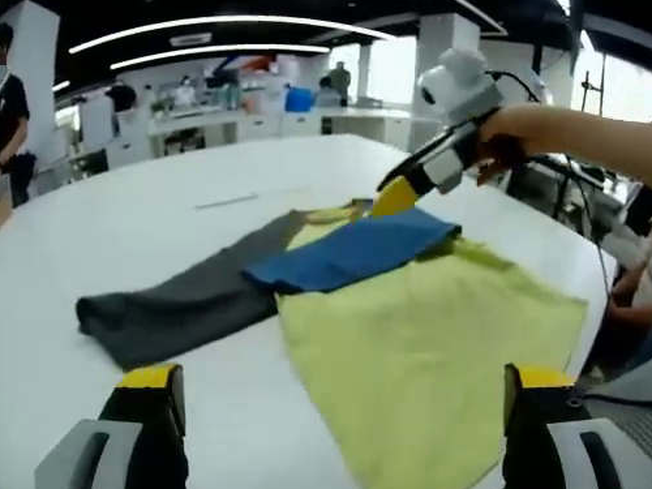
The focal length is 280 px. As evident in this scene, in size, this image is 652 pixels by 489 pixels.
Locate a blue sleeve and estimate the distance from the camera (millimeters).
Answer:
(351,251), 361 millimeters

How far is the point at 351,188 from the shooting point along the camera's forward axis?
0.60 m

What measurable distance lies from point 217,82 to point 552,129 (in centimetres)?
639.1

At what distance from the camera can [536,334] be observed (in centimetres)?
23.4

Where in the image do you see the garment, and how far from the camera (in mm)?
(423, 348), 238 mm

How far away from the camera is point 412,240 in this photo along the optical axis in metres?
0.38

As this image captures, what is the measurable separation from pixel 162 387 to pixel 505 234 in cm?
54.4

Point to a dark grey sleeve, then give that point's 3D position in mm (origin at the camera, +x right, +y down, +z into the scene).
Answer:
(181, 309), at (-156, 68, 263)

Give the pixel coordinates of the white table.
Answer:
(31, 270)

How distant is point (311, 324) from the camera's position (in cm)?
26.7

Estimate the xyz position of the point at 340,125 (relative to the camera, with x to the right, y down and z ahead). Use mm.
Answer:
(167, -1435, 3133)

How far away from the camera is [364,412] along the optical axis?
0.608ft

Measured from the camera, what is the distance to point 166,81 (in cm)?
451.3

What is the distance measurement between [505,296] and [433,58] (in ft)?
14.05

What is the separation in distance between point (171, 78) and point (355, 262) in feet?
21.40

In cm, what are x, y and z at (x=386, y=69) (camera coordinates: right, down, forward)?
(112.6, -342.6, 454.1)

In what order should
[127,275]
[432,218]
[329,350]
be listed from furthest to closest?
1. [432,218]
2. [127,275]
3. [329,350]

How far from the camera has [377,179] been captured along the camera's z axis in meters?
0.66

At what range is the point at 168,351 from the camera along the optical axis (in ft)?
0.75

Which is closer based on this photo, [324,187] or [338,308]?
[338,308]

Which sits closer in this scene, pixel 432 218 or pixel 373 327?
pixel 373 327
